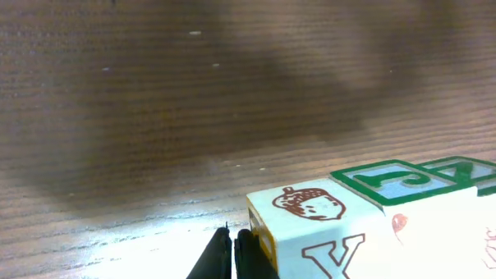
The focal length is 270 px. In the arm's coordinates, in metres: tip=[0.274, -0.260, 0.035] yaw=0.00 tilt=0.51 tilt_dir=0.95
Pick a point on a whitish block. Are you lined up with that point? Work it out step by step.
Whitish block: pixel (422, 199)
Going straight down, the gripper lands at: (207, 210)
Error right in the picture ≈ 0.051 m
Error up in the picture ≈ 0.019 m
Picture right, in the arm's axes = (cos(yaw), sin(yaw)) = (cos(0.00), sin(0.00)) = (1.000, 0.000)
Picture up, in the arm's axes = (-sin(yaw), cos(yaw)) = (0.000, 1.000)
Move = error right * picture right + error up * picture up = 0.051 * (1.000, 0.000) + 0.019 * (0.000, 1.000) = (0.051, 0.019) m
Goal = tip + move = (0.274, -0.260) + (0.051, 0.019) = (0.325, -0.241) m
Distance to move = sqrt(0.051^2 + 0.019^2) = 0.054 m
Lined up (within 0.02 m)? 0.054 >= 0.02, so no
